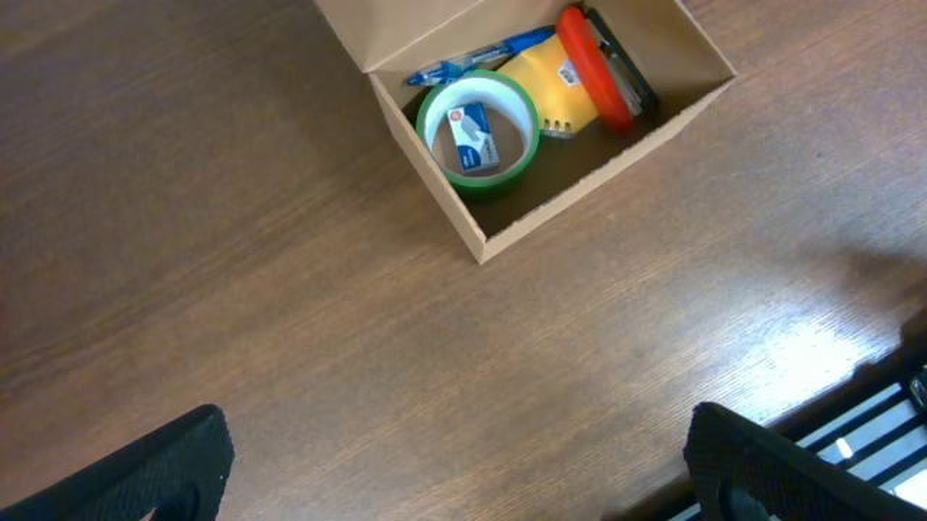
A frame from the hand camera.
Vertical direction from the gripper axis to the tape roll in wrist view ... up
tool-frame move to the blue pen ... 11 millimeters to the left, 47 millimeters up, 291 millimeters forward
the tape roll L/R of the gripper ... right
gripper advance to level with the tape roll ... 308 millimeters
